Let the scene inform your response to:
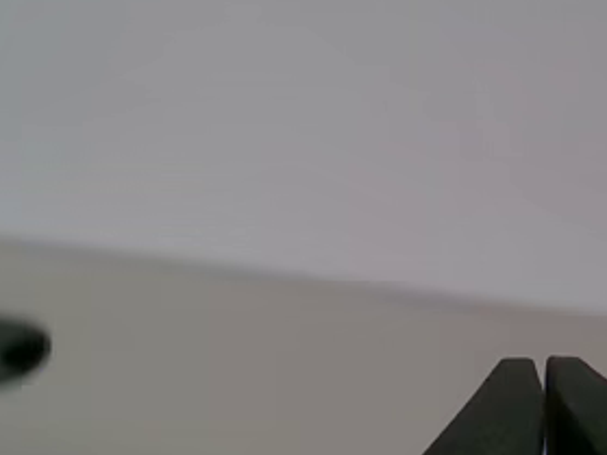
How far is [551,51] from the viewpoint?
47.5 centimetres

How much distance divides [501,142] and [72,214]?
0.904ft

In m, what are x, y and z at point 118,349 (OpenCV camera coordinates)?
(-0.109, 0.074, 0.540)

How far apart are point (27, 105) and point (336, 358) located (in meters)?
0.236

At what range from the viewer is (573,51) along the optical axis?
0.473 metres

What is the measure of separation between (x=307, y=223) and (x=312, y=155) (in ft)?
0.169

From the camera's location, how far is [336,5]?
18.85 inches

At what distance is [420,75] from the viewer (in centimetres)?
49.3

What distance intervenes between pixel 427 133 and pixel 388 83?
0.040 m

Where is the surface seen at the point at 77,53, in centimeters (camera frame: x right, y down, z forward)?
(-12.5, -9.8, 51.4)

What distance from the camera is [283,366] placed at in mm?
534

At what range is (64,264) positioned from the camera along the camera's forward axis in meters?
0.606

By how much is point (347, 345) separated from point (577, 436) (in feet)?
1.567

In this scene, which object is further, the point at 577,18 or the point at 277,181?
the point at 277,181

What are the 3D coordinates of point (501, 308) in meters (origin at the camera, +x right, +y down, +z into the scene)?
(0.136, 0.055, 0.573)

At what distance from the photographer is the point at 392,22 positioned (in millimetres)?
479

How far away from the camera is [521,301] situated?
22.20 inches

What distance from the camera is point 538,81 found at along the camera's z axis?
0.486 m

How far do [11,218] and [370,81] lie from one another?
0.252 metres
